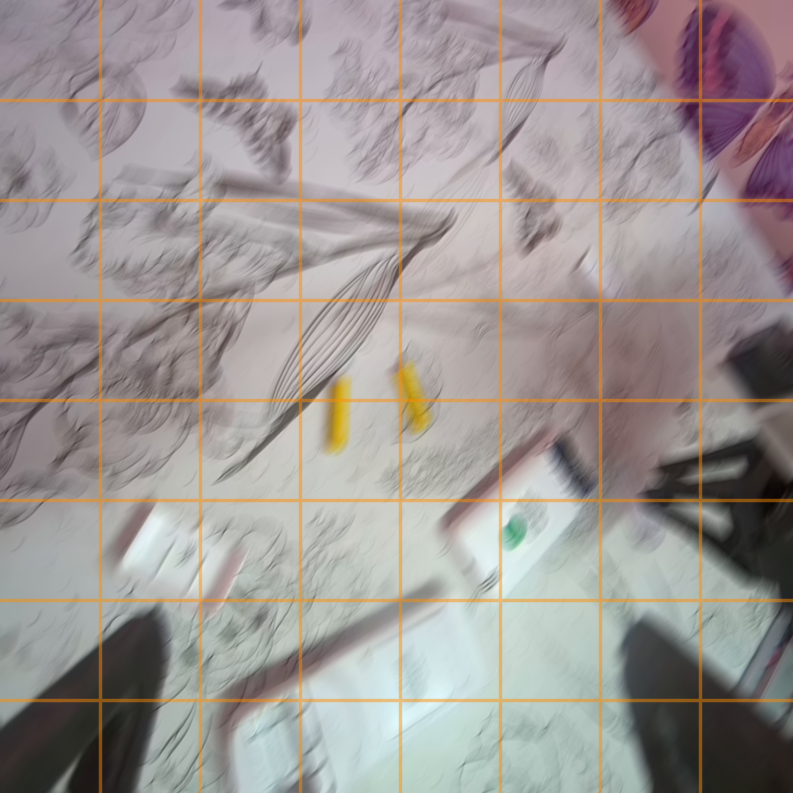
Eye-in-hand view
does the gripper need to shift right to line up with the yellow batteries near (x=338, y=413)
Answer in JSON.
{"result": false}
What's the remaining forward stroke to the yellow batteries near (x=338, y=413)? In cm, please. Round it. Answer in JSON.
{"result_cm": 20}
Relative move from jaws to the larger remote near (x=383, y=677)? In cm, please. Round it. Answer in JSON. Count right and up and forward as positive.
{"right_cm": 0, "up_cm": -17, "forward_cm": 10}
